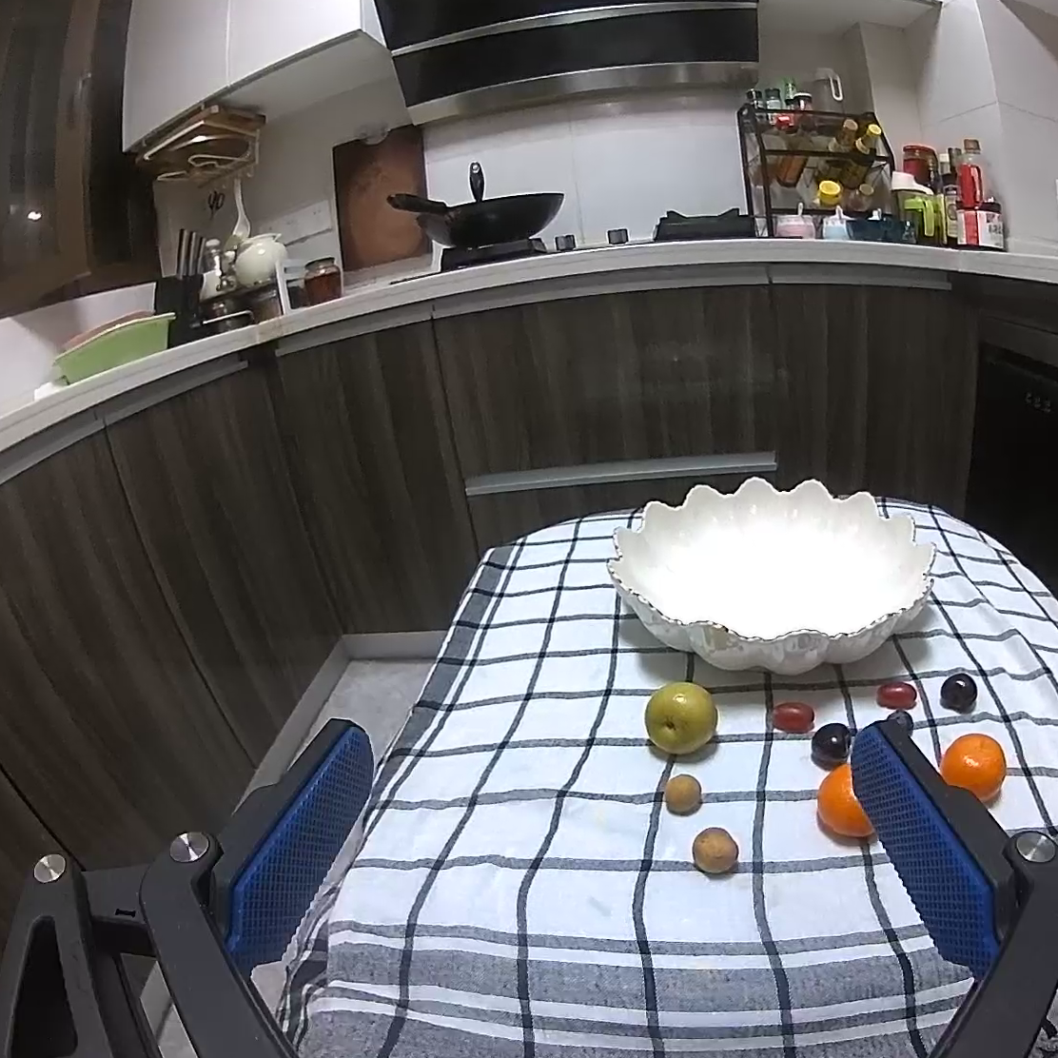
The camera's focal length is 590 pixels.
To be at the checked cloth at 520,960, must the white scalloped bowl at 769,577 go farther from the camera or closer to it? closer
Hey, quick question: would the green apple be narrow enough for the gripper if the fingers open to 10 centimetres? Yep.
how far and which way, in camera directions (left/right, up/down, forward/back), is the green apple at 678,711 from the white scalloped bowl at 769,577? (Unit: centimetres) 11.1 left / 7.8 down / 19.6 back
